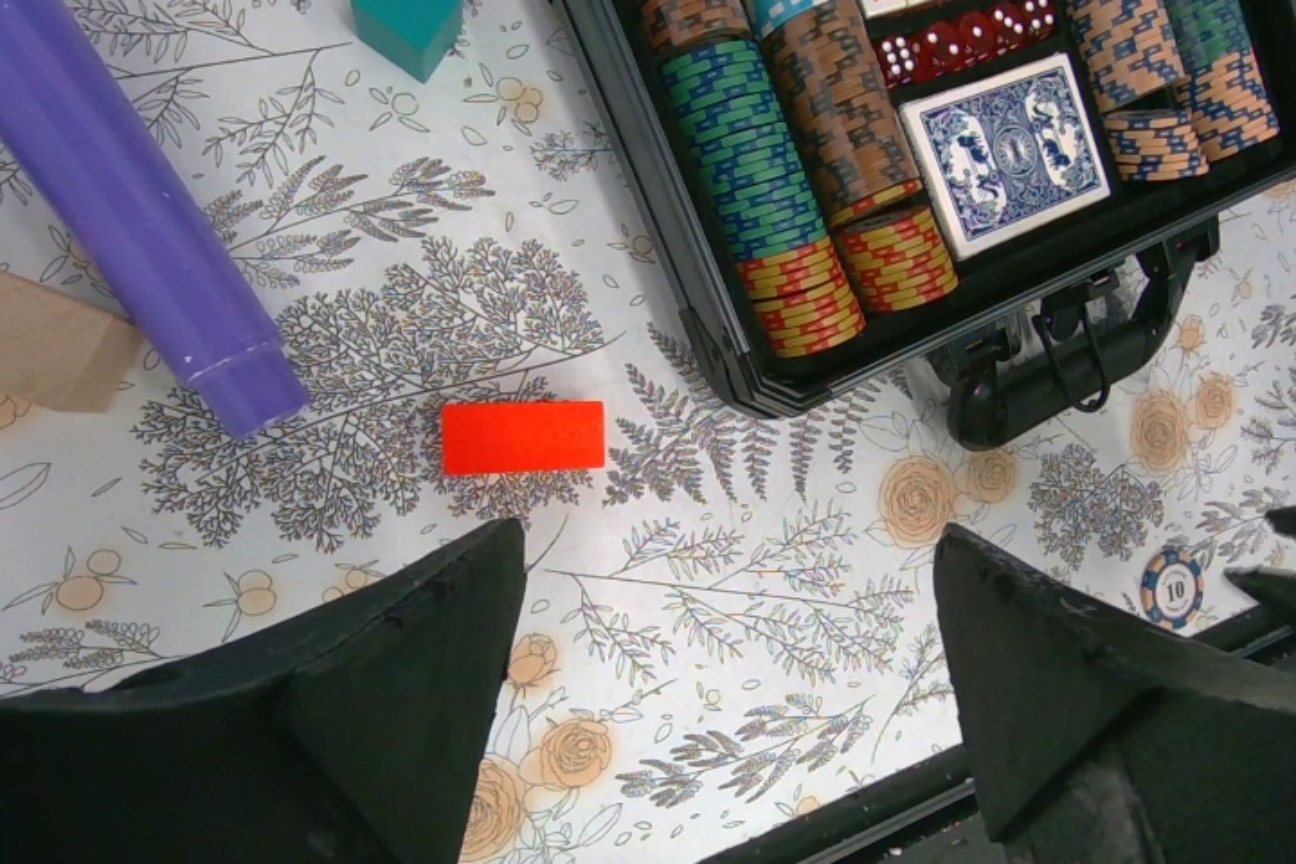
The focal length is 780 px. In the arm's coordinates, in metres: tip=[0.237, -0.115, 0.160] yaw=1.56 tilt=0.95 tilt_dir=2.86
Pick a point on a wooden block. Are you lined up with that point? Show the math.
Wooden block: pixel (49, 346)
Spot straight below the gripper: (587, 500)
Error right in the picture ~ -0.152 m
Error up in the picture ~ 0.044 m
Picture right, in the arm's axes = (cos(yaw), sin(yaw)) = (cos(1.56), sin(1.56)) = (0.011, 1.000)
Picture up, in the arm's axes = (-sin(yaw), cos(yaw)) = (-1.000, 0.011)
Move = error right * picture right + error up * picture up = -0.152 * (0.011, 1.000) + 0.044 * (-1.000, 0.011) = (-0.046, -0.152) m
Target = tip + move = (0.237, -0.115) + (-0.046, -0.152) = (0.191, -0.267) m
Distance to move = sqrt((-0.046)**2 + (-0.152)**2) = 0.159 m
Lined up (within 0.02 m)? 0.159 >= 0.02, so no
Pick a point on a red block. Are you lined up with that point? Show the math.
Red block: pixel (504, 436)
Spot straight below the gripper: (587, 500)
Error right in the picture ~ -0.031 m
Error up in the picture ~ 0.023 m
Picture right, in the arm's axes = (cos(yaw), sin(yaw)) = (cos(1.56), sin(1.56)) = (0.011, 1.000)
Picture up, in the arm's axes = (-sin(yaw), cos(yaw)) = (-1.000, 0.011)
Move = error right * picture right + error up * picture up = -0.031 * (0.011, 1.000) + 0.023 * (-1.000, 0.011) = (-0.023, -0.031) m
Target = tip + move = (0.237, -0.115) + (-0.023, -0.031) = (0.214, -0.146) m
Distance to move = sqrt((-0.023)**2 + (-0.031)**2) = 0.039 m
Lined up (within 0.02 m)? 0.039 >= 0.02, so no
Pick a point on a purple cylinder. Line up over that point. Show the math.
Purple cylinder: pixel (44, 90)
Spot straight below the gripper: (587, 500)
Error right in the picture ~ -0.154 m
Error up in the picture ~ 0.113 m
Picture right, in the arm's axes = (cos(yaw), sin(yaw)) = (cos(1.56), sin(1.56)) = (0.011, 1.000)
Picture up, in the arm's axes = (-sin(yaw), cos(yaw)) = (-1.000, 0.011)
Move = error right * picture right + error up * picture up = -0.154 * (0.011, 1.000) + 0.113 * (-1.000, 0.011) = (-0.115, -0.153) m
Target = tip + move = (0.237, -0.115) + (-0.115, -0.153) = (0.122, -0.268) m
Distance to move = sqrt((-0.115)**2 + (-0.153)**2) = 0.191 m
Lined up to begin with (within 0.02 m)? 0.191 >= 0.02, so no
